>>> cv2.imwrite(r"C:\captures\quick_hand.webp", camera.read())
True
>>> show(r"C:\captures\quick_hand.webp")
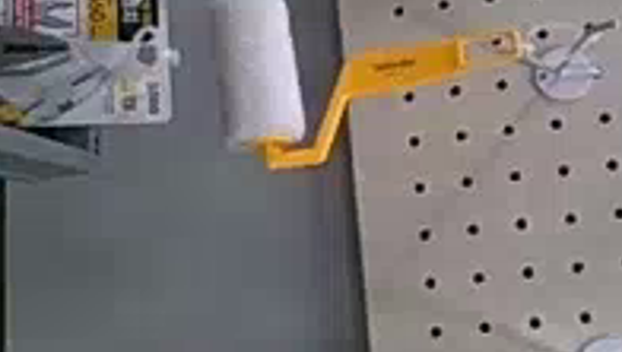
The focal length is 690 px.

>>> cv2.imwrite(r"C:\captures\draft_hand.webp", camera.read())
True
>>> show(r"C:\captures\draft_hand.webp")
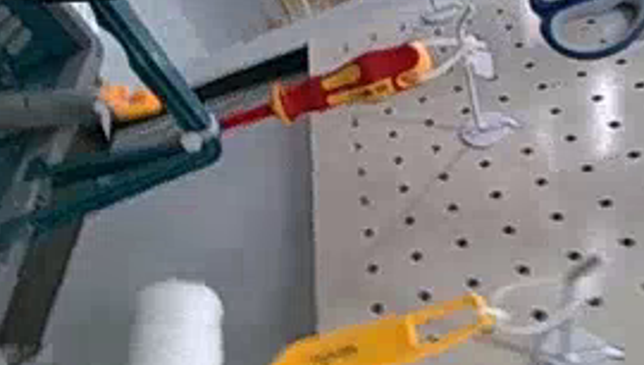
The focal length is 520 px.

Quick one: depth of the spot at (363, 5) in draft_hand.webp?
Seen from the camera, the spot at (363, 5) in draft_hand.webp lies at a depth of 58.1 cm.
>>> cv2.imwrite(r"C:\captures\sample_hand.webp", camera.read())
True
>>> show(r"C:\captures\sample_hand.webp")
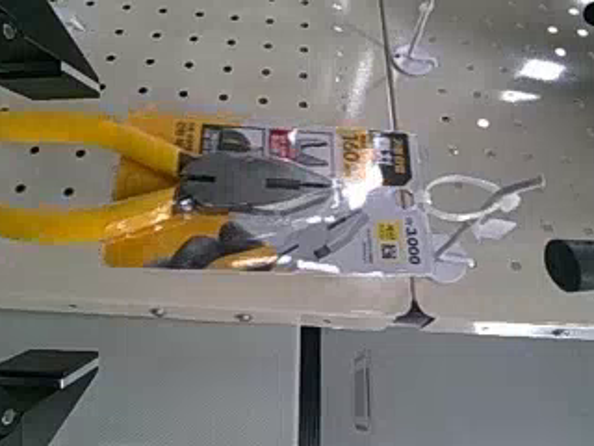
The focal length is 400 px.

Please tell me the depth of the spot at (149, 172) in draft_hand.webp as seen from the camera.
Along the camera's viewing axis, the spot at (149, 172) in draft_hand.webp is 26.0 cm out.
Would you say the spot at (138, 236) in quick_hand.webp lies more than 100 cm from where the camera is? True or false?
False.
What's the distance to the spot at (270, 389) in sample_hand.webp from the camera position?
The spot at (270, 389) in sample_hand.webp has a depth from the camera of 23.5 cm.
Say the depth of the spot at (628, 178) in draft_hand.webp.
From the lens, the spot at (628, 178) in draft_hand.webp is about 29.2 cm away.
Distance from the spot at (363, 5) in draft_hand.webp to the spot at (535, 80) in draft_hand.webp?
The Euclidean distance from the spot at (535, 80) in draft_hand.webp to the spot at (363, 5) in draft_hand.webp measures 26.3 cm.
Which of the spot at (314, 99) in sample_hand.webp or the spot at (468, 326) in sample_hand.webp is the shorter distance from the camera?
Comparing the spot at (314, 99) in sample_hand.webp with the spot at (468, 326) in sample_hand.webp, the nearer to the camera is the spot at (468, 326) in sample_hand.webp.
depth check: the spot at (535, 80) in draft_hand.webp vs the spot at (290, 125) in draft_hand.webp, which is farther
For the spot at (535, 80) in draft_hand.webp versus the spot at (290, 125) in draft_hand.webp, the deeper object is the spot at (290, 125) in draft_hand.webp.
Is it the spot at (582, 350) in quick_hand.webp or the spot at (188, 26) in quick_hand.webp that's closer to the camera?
When the spot at (582, 350) in quick_hand.webp and the spot at (188, 26) in quick_hand.webp are compared by distance to the camera, the closer is the spot at (582, 350) in quick_hand.webp.
